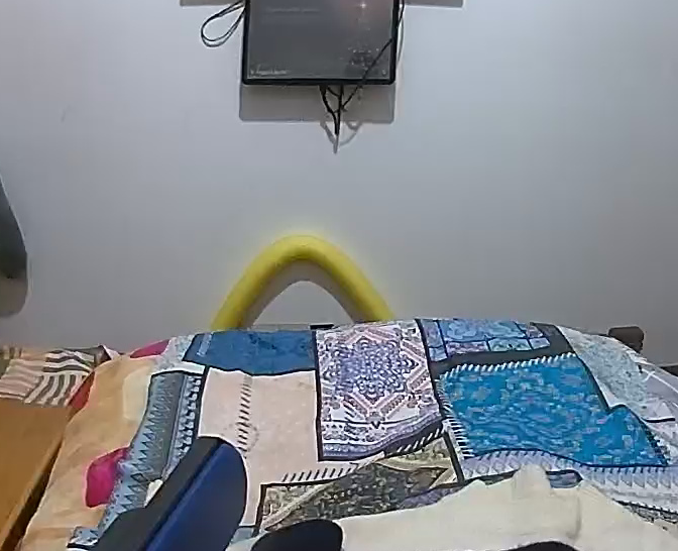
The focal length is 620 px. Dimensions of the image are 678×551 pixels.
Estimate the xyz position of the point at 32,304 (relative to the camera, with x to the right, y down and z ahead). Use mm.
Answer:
(-962, 88, 1754)

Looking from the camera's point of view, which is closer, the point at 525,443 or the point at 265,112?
the point at 525,443

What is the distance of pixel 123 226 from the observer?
5.574 feet

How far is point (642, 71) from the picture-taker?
160.0 centimetres

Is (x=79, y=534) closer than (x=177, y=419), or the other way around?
(x=79, y=534)

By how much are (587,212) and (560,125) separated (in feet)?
0.912

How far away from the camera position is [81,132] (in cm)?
162.4

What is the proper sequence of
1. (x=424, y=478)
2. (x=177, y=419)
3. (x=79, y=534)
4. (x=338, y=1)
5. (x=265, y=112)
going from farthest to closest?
(x=265, y=112) > (x=338, y=1) > (x=177, y=419) > (x=424, y=478) > (x=79, y=534)

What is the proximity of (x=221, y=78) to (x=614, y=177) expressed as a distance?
3.839 feet

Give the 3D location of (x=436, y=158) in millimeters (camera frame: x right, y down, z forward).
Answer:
(262, -321, 1670)

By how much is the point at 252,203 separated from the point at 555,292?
36.63 inches

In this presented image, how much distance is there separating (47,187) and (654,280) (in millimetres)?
1884

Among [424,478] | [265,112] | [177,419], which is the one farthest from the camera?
[265,112]

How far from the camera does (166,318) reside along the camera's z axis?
1774 mm

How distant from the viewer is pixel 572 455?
0.672 meters

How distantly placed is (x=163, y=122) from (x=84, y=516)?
1212mm

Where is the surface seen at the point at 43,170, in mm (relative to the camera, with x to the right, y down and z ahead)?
(-877, -290, 1646)

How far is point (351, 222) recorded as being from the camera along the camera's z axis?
171.5 centimetres

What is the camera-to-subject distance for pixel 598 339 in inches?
38.81

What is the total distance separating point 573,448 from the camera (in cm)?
69.0

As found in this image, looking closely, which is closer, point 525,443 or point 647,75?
point 525,443

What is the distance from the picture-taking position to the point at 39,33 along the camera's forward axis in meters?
1.543

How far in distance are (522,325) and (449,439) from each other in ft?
1.160
